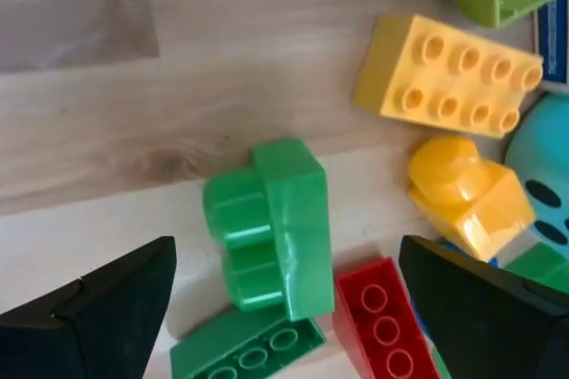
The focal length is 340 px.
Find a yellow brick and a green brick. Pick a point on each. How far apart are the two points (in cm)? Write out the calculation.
Yellow brick: pixel (444, 79), depth ≈ 11.7 cm
Green brick: pixel (247, 343), depth ≈ 14.8 cm
Difference in the image plane ≈ 12.6 cm
Depth difference = 14.8 - 11.7 = 3.1 cm
Straight-line distance = √(difference in the image plane² + depth difference²) = √(12.6² + 3.1²) = 13.0 cm
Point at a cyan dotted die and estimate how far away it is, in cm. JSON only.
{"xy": [551, 156], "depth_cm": 14.2}
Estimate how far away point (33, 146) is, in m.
0.105
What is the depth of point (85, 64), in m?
0.100
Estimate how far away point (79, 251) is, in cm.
12.6
